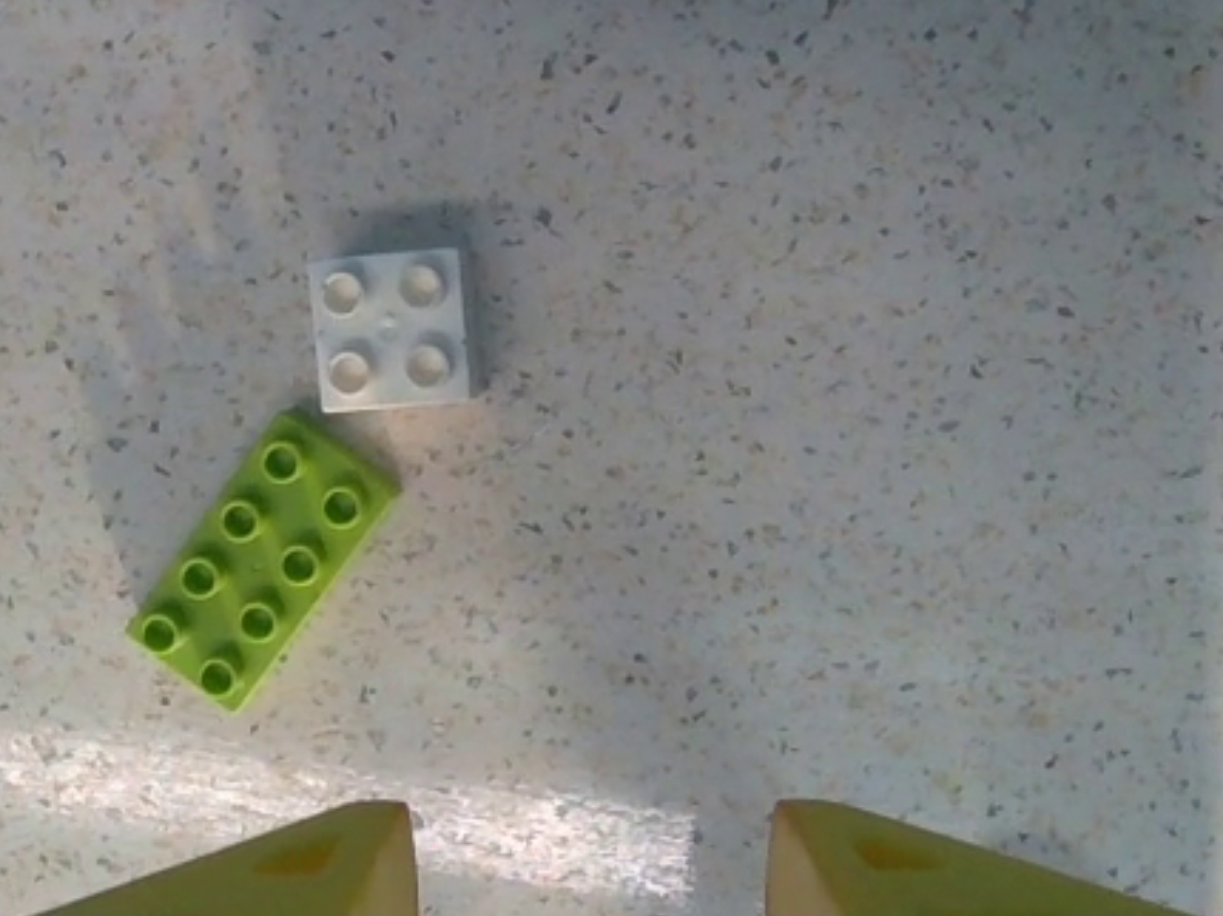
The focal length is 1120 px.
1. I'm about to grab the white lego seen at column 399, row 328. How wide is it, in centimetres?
approx. 3.2 centimetres
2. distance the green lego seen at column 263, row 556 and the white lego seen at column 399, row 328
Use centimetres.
approx. 6.0 centimetres
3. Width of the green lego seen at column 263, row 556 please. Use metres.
approx. 0.031 metres
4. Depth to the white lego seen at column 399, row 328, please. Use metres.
approx. 0.227 metres
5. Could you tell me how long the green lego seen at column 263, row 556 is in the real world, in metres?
approx. 0.064 metres
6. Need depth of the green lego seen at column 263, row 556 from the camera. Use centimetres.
approx. 24.4 centimetres
